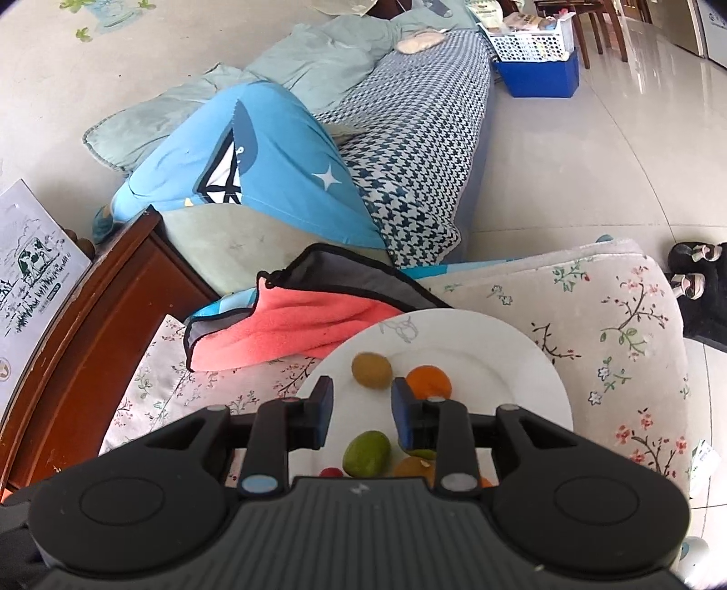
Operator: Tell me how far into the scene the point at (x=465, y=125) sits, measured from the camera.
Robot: 28.4in.
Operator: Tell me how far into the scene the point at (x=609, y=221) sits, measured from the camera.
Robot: 24.1in.
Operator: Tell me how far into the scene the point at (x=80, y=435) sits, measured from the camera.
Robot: 12.5in.
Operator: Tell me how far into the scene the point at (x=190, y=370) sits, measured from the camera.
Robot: 15.2in.
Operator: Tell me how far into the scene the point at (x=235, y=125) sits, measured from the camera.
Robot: 10.6in.
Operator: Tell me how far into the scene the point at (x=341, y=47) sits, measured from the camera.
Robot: 40.0in.
